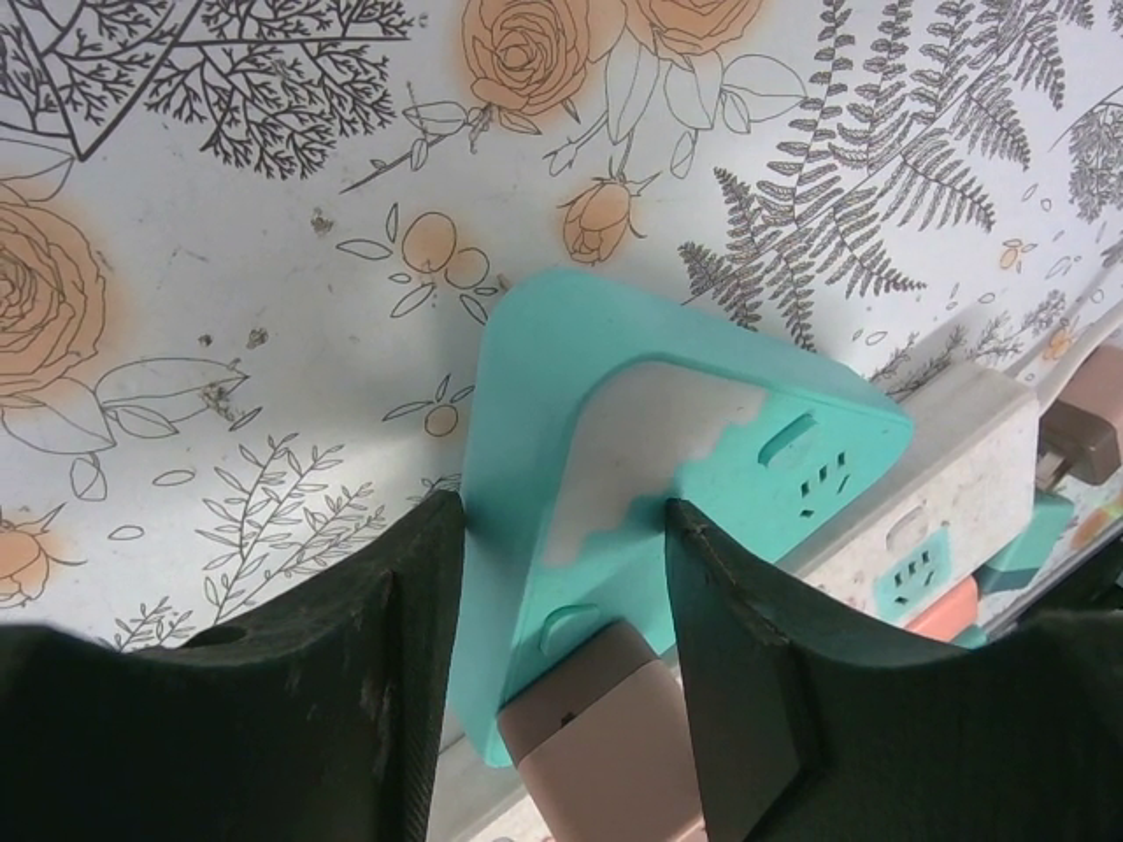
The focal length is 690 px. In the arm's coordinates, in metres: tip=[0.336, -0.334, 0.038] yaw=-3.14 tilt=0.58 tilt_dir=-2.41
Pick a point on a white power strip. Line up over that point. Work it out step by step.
White power strip: at (953, 500)
Where the gripper would land: (560, 508)
Offset right in the picture ≈ 0.147 m
Offset up in the picture ≈ -0.045 m
Picture right, in the arm's axes = (cos(yaw), sin(yaw)) = (cos(-3.14), sin(-3.14)) = (-1.000, -0.002)
Picture up, in the arm's axes = (-sin(yaw), cos(yaw)) = (0.002, -1.000)
Move = offset right × picture right + offset up × picture up = 0.147 × (-1.000, -0.002) + (-0.045) × (0.002, -1.000) = (-0.147, 0.045) m
New position = tip + move = (0.336, -0.334) + (-0.147, 0.045) = (0.189, -0.289) m
Distance to move = √((-0.147)² + 0.045²) = 0.154 m
Lined up before the move (within 0.02 m)? 0.154 ≥ 0.02, so no
